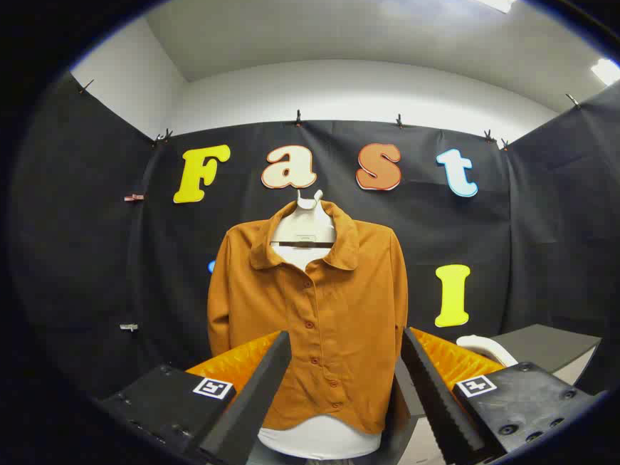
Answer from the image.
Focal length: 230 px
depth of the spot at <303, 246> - 48.6 centimeters
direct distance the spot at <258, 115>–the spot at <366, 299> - 124.5 centimeters
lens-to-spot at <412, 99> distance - 118.6 centimeters
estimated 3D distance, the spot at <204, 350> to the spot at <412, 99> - 195.7 centimeters
